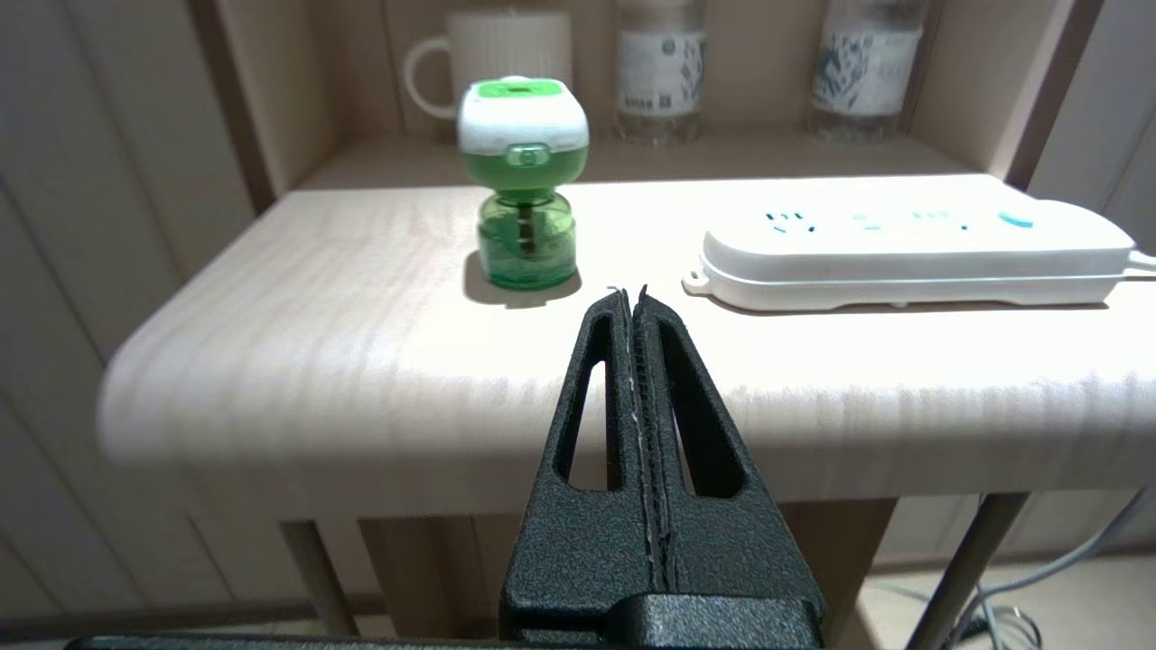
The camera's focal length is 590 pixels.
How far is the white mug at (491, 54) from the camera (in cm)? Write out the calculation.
Real size ≈ 12.8 cm
Edge pixels: (404, 79), (571, 33)
Size in pixels = sqrt((571 - 404)^2 + (79 - 33)^2) = 173 px
Depth = focal length * real size / size in pixels = 590 * 12.8 / 173 = 43.7 cm
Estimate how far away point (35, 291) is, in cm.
65.3
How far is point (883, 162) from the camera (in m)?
0.418
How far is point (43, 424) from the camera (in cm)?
76.9
